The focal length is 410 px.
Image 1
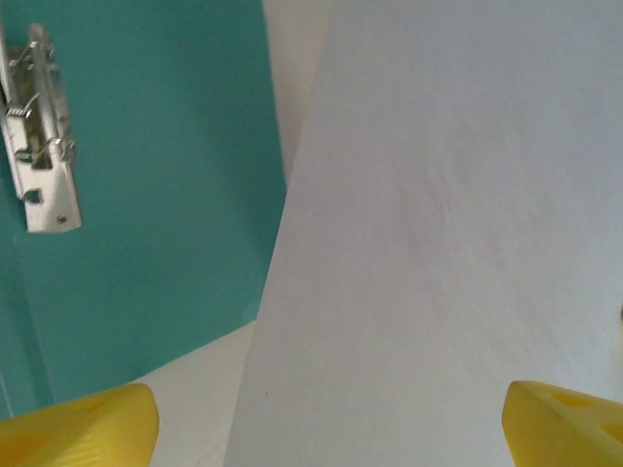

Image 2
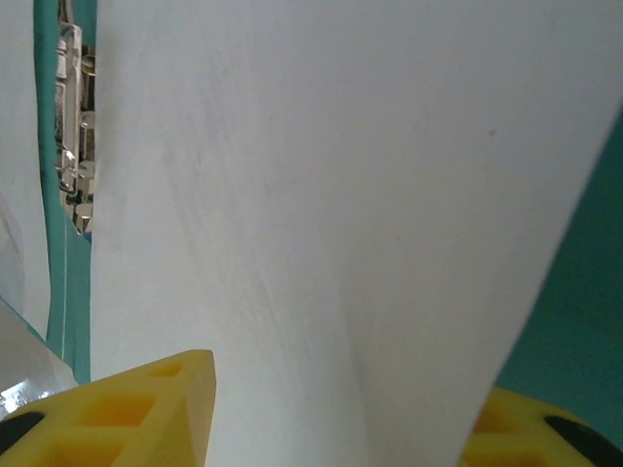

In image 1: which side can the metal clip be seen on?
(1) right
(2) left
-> 2
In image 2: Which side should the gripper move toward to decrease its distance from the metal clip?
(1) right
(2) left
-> 2
